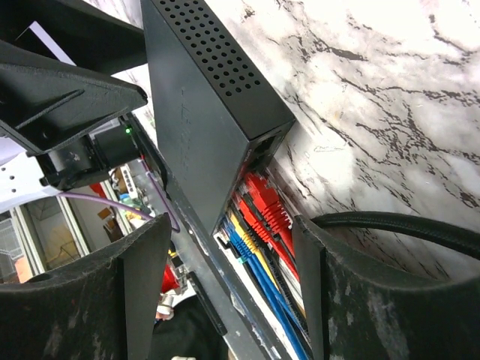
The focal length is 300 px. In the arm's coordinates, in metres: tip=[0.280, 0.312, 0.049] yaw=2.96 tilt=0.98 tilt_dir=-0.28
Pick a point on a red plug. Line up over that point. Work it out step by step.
Red plug: pixel (265, 198)
Going straight down, the gripper lands at: (258, 205)
Offset right in the image ≈ 0.004 m
Offset up in the image ≈ 0.008 m
Image right, in the arm's axes = (cos(yaw), sin(yaw)) = (cos(2.96), sin(2.96)) = (-0.984, 0.181)
Image up, in the arm's axes = (-sin(yaw), cos(yaw)) = (-0.181, -0.984)
Move = offset right × image right + offset up × image up = 0.004 × (-0.984, 0.181) + 0.008 × (-0.181, -0.984) = (-0.005, -0.007) m
Goal = tip + move = (0.280, 0.312) + (-0.005, -0.007) = (0.275, 0.305) m
Distance to move = √((-0.005)² + (-0.007)²) = 0.009 m
Already lined up (within 0.02 m)? 0.009 < 0.02, so yes
